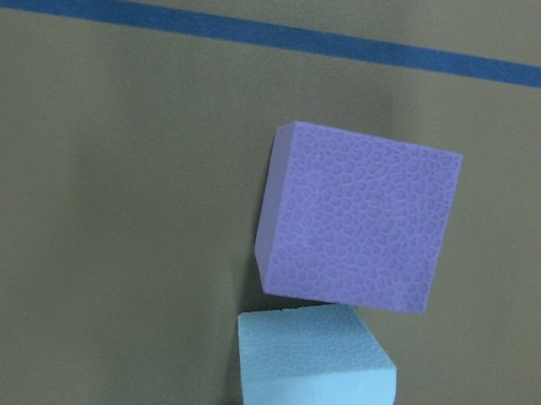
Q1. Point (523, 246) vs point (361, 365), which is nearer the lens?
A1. Point (361, 365).

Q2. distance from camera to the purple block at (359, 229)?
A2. ~135 millimeters.

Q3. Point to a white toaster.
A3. Not in view.

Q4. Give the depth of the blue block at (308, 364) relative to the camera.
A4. ~151 millimeters.

